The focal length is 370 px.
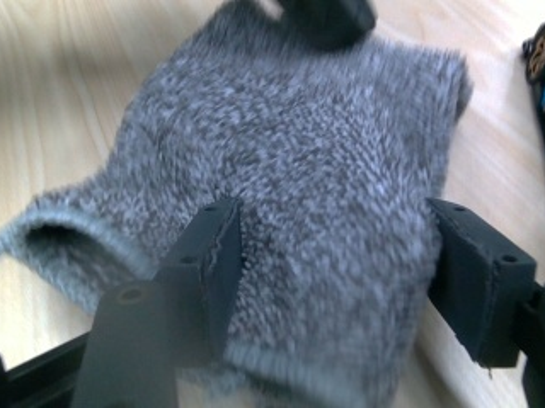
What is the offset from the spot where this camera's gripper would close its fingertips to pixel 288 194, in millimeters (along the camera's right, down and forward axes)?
(-12, -9, -20)

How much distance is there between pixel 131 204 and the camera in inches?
3.83

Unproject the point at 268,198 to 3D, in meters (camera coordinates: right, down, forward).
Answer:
(-0.001, -0.001, 0.092)

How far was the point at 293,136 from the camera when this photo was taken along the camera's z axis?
9.9 cm

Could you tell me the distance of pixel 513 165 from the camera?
0.427 feet

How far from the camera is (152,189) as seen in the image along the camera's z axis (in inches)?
3.92

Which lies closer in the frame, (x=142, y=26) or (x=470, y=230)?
(x=470, y=230)

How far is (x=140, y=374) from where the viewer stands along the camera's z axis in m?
0.05

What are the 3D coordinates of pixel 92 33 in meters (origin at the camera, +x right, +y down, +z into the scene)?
(-0.097, -0.093, 0.207)

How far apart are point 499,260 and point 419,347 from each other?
50 millimetres

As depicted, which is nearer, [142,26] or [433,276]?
[433,276]

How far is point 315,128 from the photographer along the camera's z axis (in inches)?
3.90

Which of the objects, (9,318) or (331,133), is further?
(9,318)

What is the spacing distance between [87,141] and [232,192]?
9.7cm

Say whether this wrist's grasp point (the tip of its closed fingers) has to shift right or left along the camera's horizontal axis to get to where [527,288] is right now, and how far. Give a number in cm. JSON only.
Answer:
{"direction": "right", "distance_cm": 2.8}

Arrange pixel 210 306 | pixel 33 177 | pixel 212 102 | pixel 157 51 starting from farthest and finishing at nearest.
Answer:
1. pixel 157 51
2. pixel 33 177
3. pixel 212 102
4. pixel 210 306

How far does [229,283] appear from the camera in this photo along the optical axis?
0.08 meters

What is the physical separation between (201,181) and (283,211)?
2.4 cm

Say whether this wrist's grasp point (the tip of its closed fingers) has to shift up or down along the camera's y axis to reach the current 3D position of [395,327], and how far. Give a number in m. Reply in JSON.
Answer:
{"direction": "down", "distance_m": 0.019}

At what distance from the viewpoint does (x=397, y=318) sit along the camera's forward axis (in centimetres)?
7.5

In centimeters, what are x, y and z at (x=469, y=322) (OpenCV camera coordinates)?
(3.9, 2.3, 7.0)

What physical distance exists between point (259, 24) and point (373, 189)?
0.08 meters

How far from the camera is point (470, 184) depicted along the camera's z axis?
0.13m

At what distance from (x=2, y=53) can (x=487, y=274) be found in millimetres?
248

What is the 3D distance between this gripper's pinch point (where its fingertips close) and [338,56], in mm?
58

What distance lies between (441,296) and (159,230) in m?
0.07

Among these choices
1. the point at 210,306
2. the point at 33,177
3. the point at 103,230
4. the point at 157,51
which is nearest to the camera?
the point at 210,306
